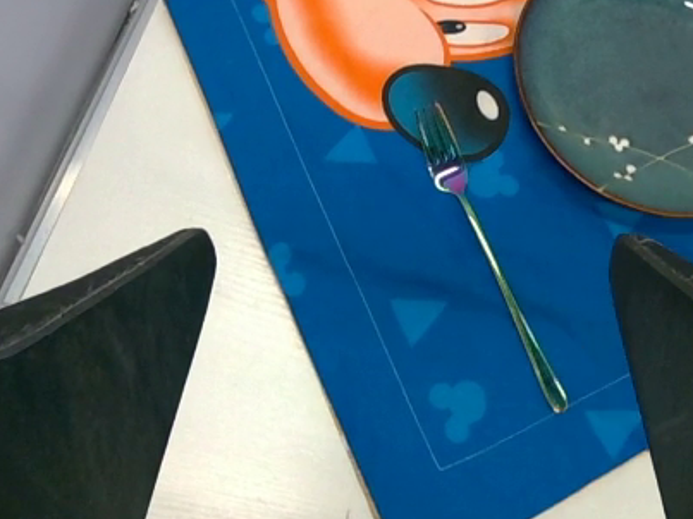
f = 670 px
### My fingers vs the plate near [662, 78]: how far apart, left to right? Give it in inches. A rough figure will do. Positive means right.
+7

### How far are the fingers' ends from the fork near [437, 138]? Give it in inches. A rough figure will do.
12

